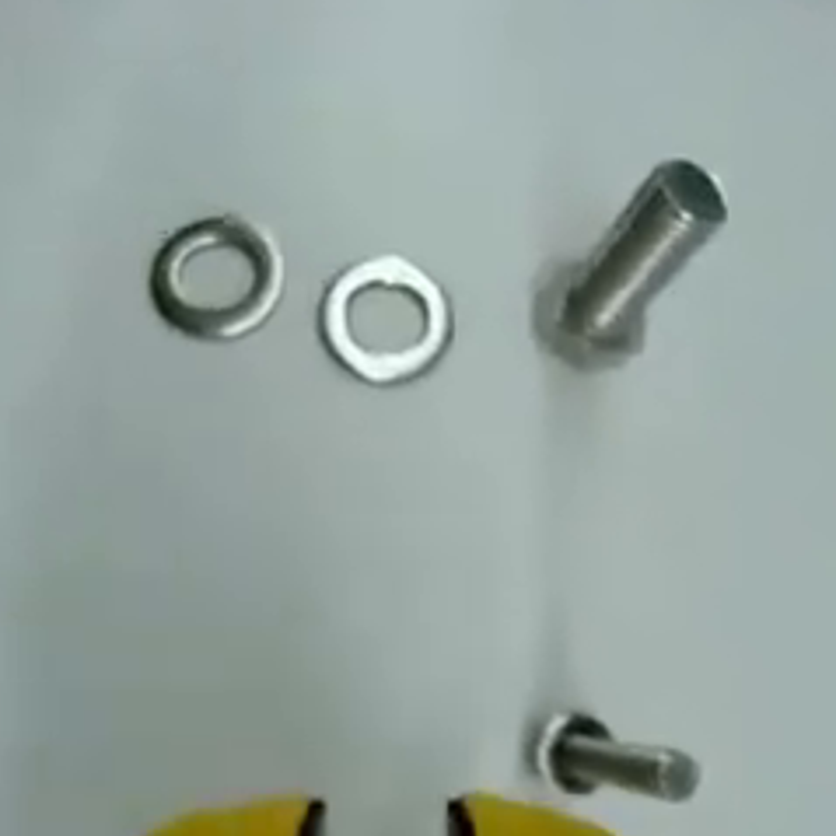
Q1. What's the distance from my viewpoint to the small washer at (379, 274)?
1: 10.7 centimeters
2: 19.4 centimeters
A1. 2

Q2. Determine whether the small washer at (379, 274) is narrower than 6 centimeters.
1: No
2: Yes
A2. 2

